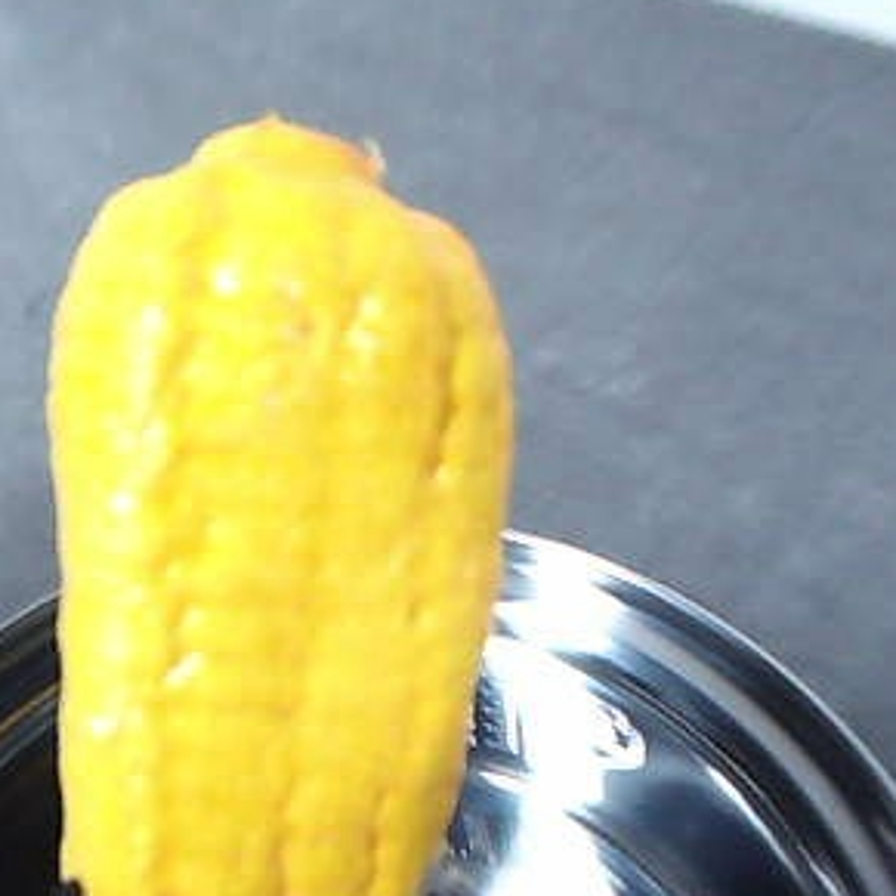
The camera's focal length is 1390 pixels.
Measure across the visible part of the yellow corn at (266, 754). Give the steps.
Physical span ≈ 3.4 cm
Opposite edges: (64, 755), (462, 754)
Span in pixels = sqrt((462 - 64)^2 + (755 - 754)^2) = 398 px
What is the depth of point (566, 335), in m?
0.49
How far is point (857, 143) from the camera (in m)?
0.52
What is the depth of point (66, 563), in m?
0.12
